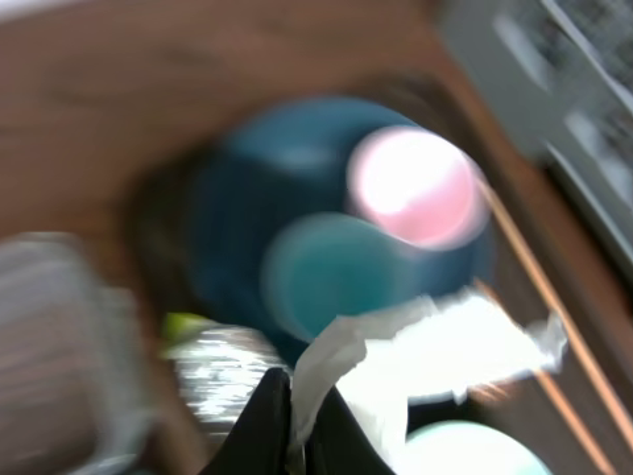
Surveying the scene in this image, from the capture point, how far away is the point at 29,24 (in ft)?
1.28

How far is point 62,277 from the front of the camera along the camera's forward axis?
28.9 centimetres

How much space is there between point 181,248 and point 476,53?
1.021ft

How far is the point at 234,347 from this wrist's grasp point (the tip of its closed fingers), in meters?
0.17

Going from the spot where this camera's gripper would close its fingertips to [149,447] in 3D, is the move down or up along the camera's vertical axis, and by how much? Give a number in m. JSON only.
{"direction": "down", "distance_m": 0.112}

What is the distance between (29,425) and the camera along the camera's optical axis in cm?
28.7

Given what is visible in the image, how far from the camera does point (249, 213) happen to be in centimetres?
34.5

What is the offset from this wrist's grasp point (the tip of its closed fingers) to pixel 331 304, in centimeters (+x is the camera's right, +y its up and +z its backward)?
(1.4, -0.6, -16.0)

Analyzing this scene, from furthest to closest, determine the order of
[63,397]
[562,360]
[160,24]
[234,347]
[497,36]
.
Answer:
[160,24] → [497,36] → [562,360] → [63,397] → [234,347]

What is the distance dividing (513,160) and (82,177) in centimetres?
37.0

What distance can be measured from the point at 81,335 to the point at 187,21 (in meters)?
0.30

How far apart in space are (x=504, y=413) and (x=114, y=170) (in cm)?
36.0

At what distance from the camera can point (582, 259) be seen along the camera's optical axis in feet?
1.19

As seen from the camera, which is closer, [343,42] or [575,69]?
[575,69]

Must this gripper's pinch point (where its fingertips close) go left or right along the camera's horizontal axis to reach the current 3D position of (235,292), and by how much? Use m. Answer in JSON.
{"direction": "left", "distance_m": 0.057}

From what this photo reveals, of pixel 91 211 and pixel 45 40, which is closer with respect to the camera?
pixel 91 211

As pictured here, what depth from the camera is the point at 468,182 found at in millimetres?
276

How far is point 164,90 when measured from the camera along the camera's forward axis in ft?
1.24

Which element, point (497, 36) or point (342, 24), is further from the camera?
point (342, 24)

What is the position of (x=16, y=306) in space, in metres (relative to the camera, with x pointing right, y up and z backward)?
(-0.223, -0.051, -0.306)

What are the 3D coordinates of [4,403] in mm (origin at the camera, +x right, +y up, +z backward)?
(-221, -117, -290)

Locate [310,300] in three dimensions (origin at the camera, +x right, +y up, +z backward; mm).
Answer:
(-4, -37, -253)

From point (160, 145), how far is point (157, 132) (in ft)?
0.04

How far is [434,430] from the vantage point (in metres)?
0.27

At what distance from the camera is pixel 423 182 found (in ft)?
0.92

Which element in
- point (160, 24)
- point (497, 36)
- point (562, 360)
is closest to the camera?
point (562, 360)

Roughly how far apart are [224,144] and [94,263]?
0.14 metres
